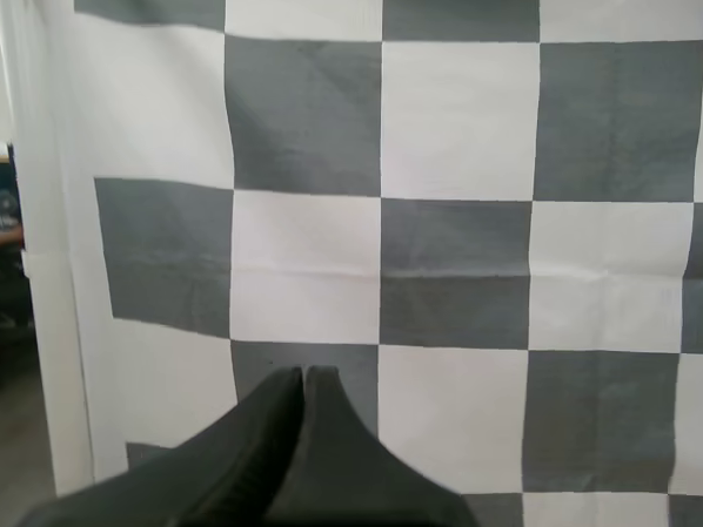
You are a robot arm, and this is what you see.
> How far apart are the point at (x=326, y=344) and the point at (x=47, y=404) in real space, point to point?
32.4 cm
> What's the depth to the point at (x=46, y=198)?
48.0 cm
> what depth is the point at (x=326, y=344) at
48.3 cm
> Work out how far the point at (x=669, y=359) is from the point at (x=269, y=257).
42.9 cm
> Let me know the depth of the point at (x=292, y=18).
46.3 cm
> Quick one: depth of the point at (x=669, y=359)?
46.6 cm
